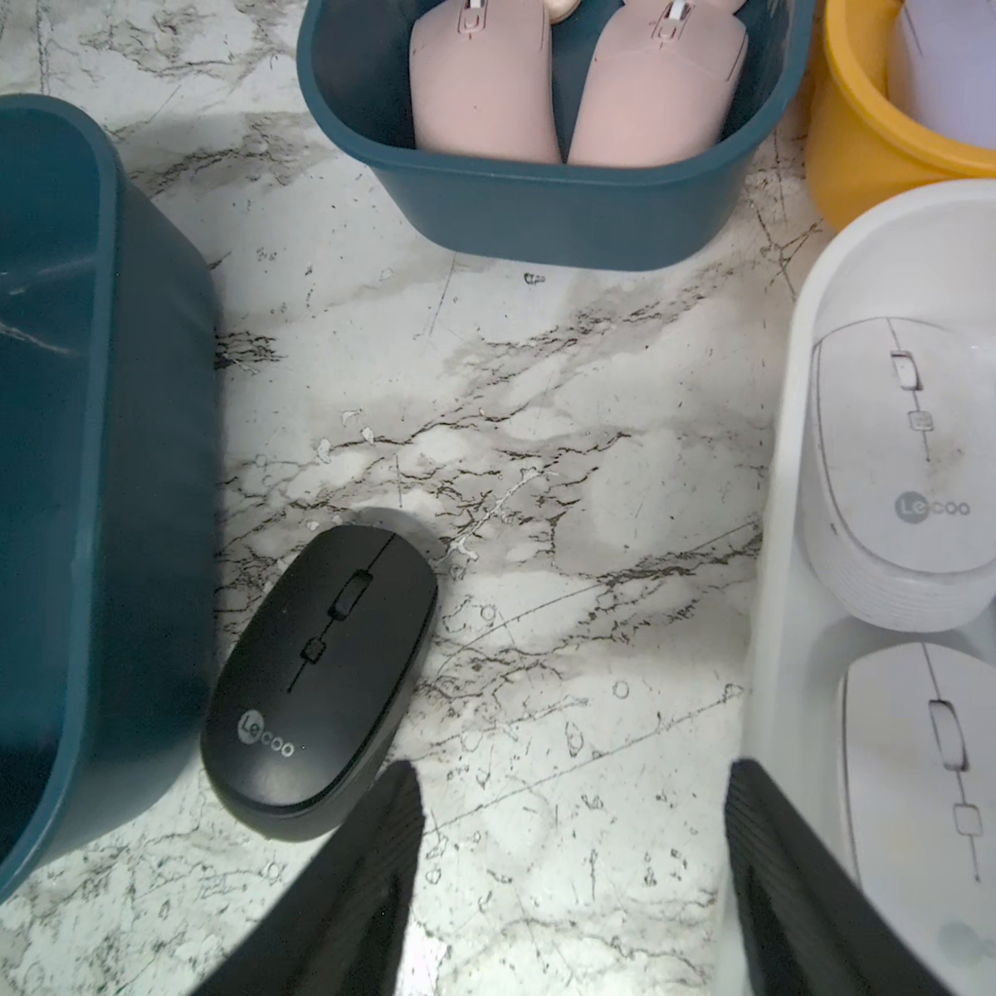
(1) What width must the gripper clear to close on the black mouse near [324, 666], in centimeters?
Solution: Approx. 6.0 cm.
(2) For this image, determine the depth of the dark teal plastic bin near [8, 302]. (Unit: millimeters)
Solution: Approx. 260 mm.
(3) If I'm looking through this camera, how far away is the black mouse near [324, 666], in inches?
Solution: Approx. 7.1 in.
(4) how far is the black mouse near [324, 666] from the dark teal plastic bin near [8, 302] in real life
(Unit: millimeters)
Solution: Approx. 241 mm.
